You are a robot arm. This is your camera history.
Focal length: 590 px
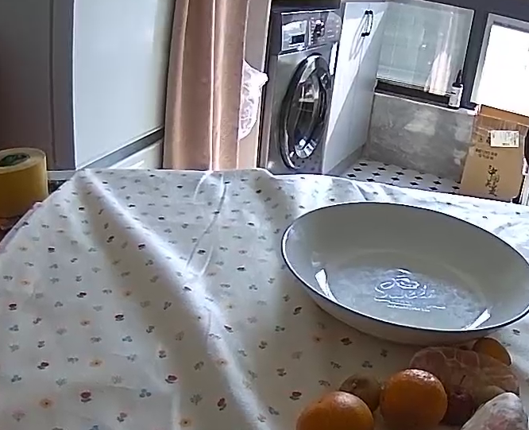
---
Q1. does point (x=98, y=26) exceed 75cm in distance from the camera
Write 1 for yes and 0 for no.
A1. 1

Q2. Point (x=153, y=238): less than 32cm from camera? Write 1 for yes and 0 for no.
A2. 0

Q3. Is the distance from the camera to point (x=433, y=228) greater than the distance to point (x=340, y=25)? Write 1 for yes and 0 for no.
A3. 0

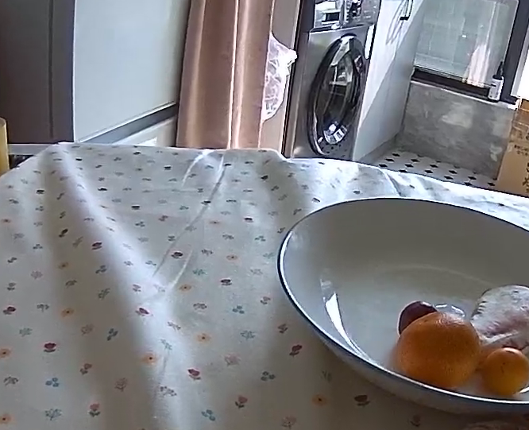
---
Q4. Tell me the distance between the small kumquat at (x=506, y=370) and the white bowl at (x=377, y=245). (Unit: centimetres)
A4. 13.5cm

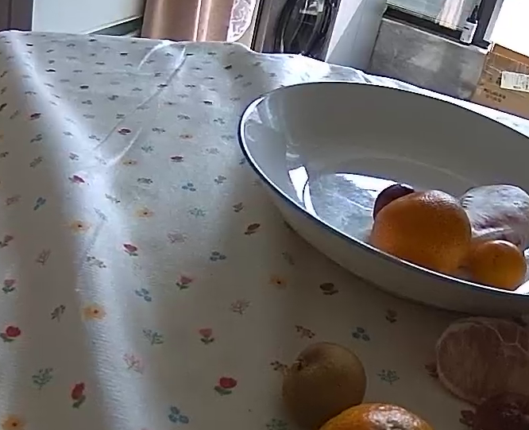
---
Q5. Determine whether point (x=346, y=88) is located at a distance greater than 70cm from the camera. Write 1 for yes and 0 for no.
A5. 0

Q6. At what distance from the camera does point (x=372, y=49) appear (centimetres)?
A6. 280.4cm

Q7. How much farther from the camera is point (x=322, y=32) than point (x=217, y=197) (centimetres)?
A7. 177.6cm

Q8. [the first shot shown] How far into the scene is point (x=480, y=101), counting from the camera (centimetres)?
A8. 288.3cm

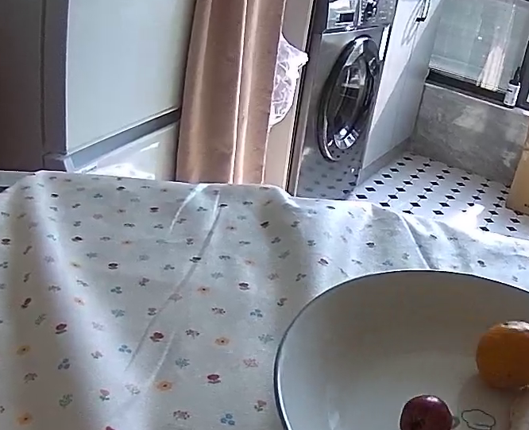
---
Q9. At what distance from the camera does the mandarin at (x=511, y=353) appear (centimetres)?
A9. 28.6cm

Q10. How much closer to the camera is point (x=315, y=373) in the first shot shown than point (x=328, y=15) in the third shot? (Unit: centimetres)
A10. 166.7cm

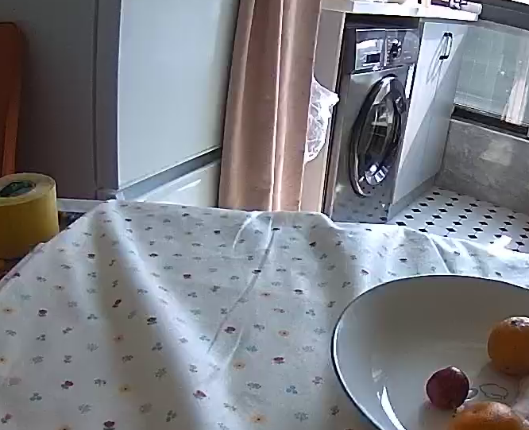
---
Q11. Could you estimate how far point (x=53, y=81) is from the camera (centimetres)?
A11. 102.8cm

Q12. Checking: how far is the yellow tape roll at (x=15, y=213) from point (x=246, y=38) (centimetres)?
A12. 84.6cm

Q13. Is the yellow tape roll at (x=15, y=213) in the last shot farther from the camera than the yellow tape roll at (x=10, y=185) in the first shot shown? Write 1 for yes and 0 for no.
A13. 0

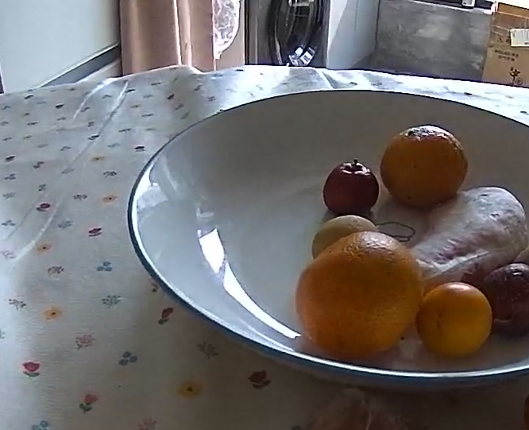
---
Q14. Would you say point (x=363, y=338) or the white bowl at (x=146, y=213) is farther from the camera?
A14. the white bowl at (x=146, y=213)

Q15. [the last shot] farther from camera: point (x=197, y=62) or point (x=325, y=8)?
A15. point (x=325, y=8)

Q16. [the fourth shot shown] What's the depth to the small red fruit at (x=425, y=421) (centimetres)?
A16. 25.1cm

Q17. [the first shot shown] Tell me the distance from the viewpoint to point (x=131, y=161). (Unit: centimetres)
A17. 131.1cm

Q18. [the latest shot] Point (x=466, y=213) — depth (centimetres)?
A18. 23.9cm

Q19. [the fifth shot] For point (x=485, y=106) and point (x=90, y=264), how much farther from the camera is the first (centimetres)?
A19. 235.2cm

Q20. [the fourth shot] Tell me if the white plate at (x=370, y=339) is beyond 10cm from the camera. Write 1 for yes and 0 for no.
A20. 1

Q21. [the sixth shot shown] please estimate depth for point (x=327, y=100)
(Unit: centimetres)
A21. 30.8cm

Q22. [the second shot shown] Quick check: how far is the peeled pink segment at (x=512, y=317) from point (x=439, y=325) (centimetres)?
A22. 6.8cm

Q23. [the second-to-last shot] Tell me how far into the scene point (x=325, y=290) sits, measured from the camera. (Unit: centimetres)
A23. 45.2cm

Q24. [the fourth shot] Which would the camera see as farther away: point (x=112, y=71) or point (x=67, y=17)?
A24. point (x=112, y=71)

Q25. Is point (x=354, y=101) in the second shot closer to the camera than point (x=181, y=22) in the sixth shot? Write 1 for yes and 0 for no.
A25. 0

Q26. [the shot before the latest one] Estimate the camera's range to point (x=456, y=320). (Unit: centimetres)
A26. 38.5cm

